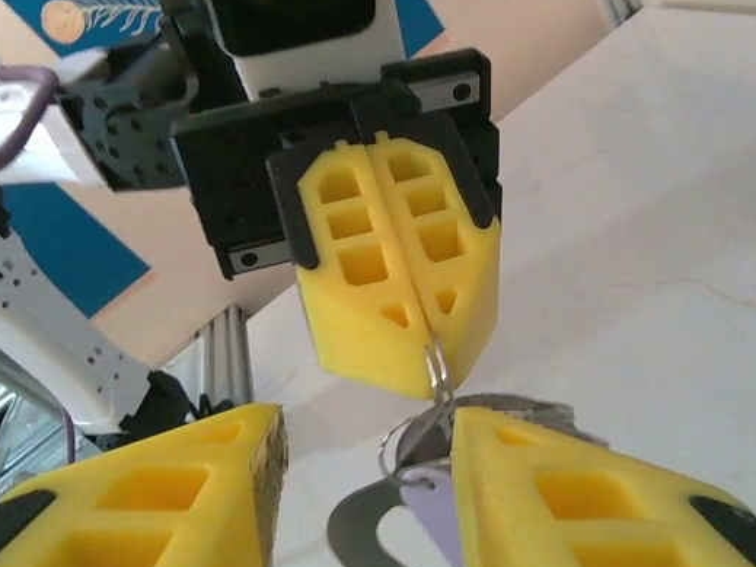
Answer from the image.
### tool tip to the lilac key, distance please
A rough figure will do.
Measured at the fingertips, my distance to the lilac key is 5 centimetres.

